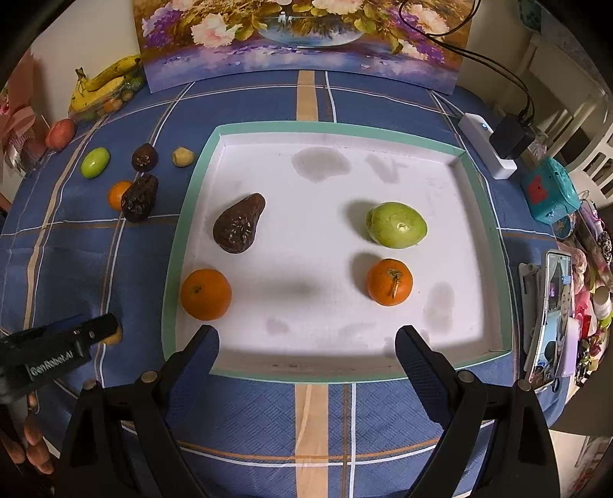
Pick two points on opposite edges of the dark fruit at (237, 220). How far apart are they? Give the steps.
Physical size ≈ 2.9 cm
Endpoints: (220, 215), (256, 226)
Size in pixels = √((256 - 220)² + (226 - 215)²) = 38 px
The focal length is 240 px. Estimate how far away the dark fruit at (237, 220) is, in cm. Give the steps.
Distance = focal length · physical size / size in pixels = 240 · 2.9 / 38 = 18.3 cm
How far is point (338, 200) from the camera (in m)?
0.210
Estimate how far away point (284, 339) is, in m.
0.171
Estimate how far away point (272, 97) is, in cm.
26.0
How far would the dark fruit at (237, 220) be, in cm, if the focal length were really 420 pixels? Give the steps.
Distance = focal length · physical size / size in pixels = 420 · 2.9 / 38 = 32.1 cm
